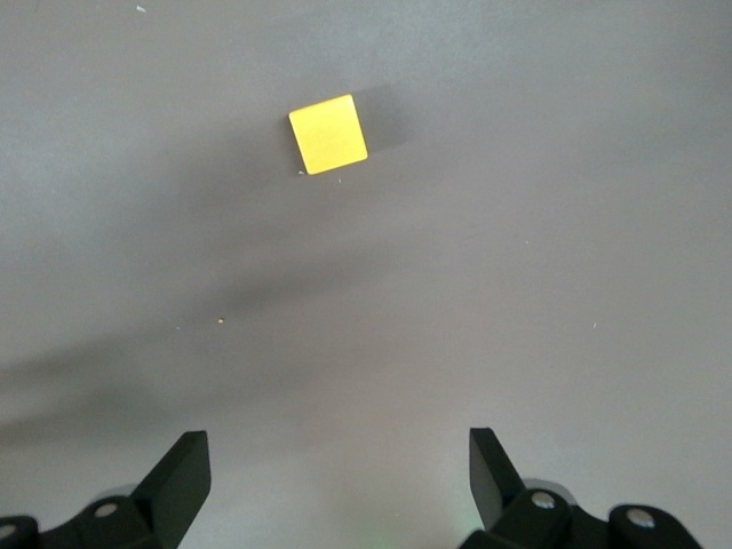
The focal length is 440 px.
How far left/right, up/down and in/out from the fingertips is the yellow block at (x=329, y=133)? Answer: 17 millimetres left / 149 millimetres up / 197 millimetres forward
